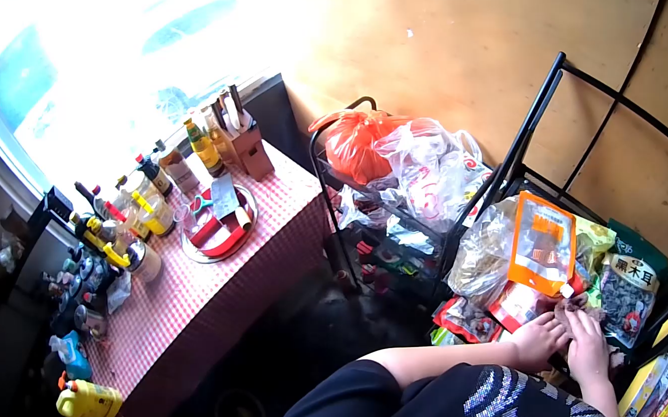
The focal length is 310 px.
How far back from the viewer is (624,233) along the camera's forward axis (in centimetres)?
43.5

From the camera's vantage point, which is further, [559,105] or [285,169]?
[285,169]

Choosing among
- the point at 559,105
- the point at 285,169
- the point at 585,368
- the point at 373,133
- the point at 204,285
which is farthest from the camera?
the point at 285,169

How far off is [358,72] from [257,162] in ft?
1.41

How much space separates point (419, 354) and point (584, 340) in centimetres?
31.0

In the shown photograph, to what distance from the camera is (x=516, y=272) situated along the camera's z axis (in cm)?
46.1

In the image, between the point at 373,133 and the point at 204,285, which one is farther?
the point at 204,285

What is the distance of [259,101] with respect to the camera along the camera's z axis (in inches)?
52.95

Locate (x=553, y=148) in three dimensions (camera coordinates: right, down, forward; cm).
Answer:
(49.5, -15.5, 57.1)

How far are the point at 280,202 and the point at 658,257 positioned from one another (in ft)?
3.39

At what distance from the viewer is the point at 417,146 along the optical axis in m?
0.65

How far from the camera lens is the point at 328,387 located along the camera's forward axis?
11.07 inches

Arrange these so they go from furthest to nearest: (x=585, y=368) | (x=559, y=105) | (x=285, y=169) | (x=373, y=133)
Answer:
(x=285, y=169) → (x=373, y=133) → (x=559, y=105) → (x=585, y=368)

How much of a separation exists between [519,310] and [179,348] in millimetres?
922

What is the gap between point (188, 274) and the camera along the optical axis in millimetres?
860

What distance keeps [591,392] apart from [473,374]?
268 mm

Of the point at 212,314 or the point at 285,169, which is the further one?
the point at 285,169

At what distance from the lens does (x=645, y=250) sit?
0.40 meters

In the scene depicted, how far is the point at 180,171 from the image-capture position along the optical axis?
97.0cm

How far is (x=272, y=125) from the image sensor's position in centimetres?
138.0

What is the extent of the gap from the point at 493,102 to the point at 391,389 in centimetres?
64.4

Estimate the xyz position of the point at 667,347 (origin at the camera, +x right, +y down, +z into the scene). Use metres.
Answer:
(0.688, 0.277, 0.296)

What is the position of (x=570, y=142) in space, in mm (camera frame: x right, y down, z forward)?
(507, -164, 519)
